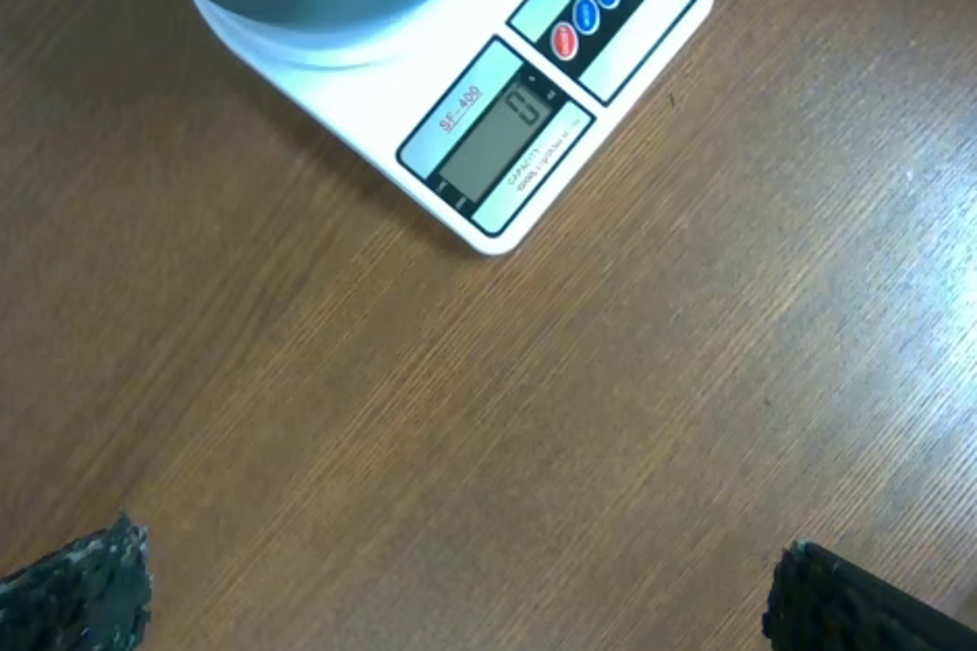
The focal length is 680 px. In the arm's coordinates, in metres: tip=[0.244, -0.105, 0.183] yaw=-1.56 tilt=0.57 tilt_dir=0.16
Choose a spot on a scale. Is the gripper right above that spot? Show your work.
Scale: pixel (476, 92)
Going straight down, the gripper lands at: (510, 461)
Offset right in the picture: about -0.013 m
Offset up in the picture: about 0.155 m
Picture right, in the arm's axes = (cos(yaw), sin(yaw)) = (cos(-1.56), sin(-1.56)) = (0.011, -1.000)
Picture up, in the arm's axes = (-sin(yaw), cos(yaw)) = (1.000, 0.011)
Move = offset right * picture right + offset up * picture up = -0.013 * (0.011, -1.000) + 0.155 * (1.000, 0.011) = (0.155, 0.015) m
New position = tip + move = (0.244, -0.105) + (0.155, 0.015) = (0.399, -0.090) m
Distance to move = sqrt(0.155^2 + 0.015^2) = 0.156 m
Lined up (within 0.02 m)? 0.156 >= 0.02, so no
